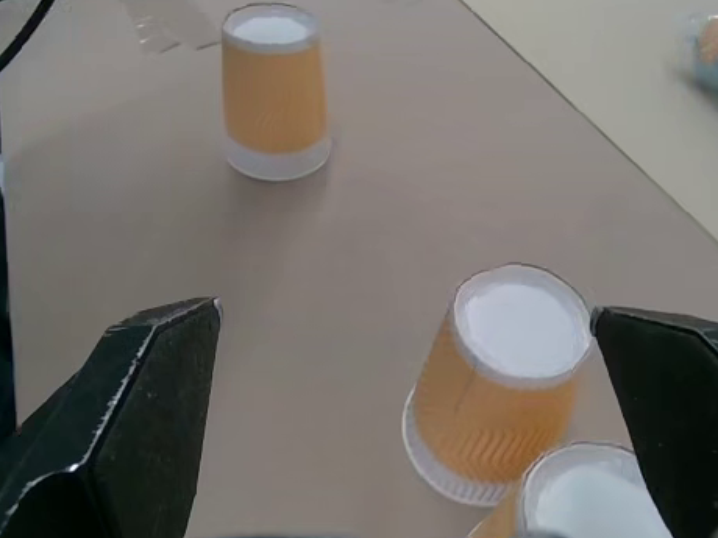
At what distance from the camera does the surface at 270,396 appear?
[A] 40.0 inches
[B] 11.0 inches
[C] 20.9 inches
[D] 76.3 inches

B

How far away from the viewer does the surface at 430,147 sit?
[A] 134.9 inches
[B] 66.9 inches
[C] 16.4 inches
[D] 33.2 inches

C

how far away is the surface at 412,123 from the camera in this shot
[A] 4.3 inches
[B] 6.9 inches
[C] 10.8 inches
[D] 17.1 inches

D

Could you check if the surface at 170,228 is closer to the camera than 20 inches?
[A] Yes
[B] No

A

Work out which of the surface at 414,141 and the surface at 337,491 is closer to the camera.
[A] the surface at 337,491
[B] the surface at 414,141

A

